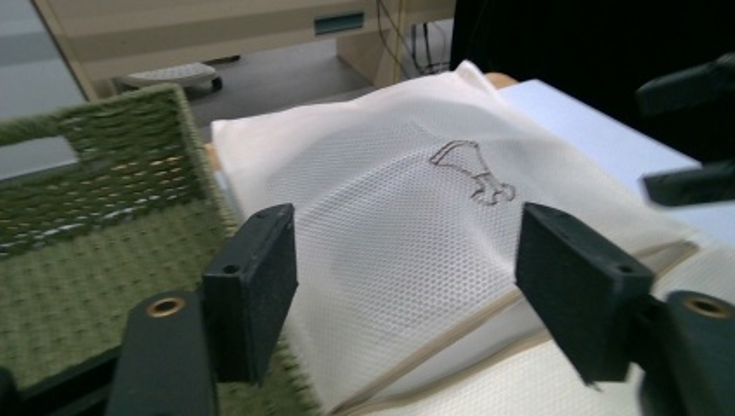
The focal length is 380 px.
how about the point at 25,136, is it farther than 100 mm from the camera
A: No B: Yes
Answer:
B
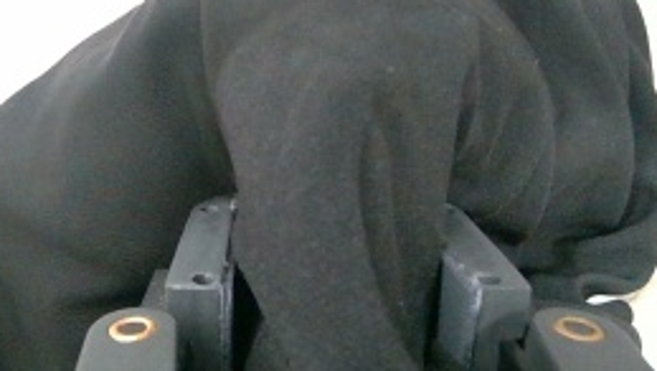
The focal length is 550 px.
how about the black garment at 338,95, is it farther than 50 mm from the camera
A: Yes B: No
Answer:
A
